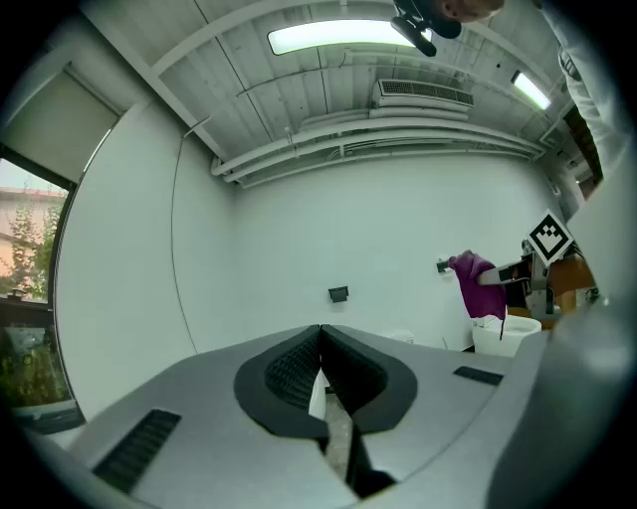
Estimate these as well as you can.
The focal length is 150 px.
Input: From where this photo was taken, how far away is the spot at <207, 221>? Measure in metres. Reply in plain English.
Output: From the lens, the spot at <207, 221> is about 1.35 meters away.
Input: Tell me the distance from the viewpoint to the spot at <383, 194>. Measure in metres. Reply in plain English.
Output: The spot at <383, 194> appears at a camera distance of 1.58 meters.
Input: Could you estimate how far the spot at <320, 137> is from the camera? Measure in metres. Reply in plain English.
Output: In camera coordinates, the spot at <320, 137> has a depth of 1.56 meters.
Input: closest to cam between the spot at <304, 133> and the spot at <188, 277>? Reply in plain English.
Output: Looking at the spot at <304, 133> and the spot at <188, 277>, the camera sits closer to the spot at <188, 277>.
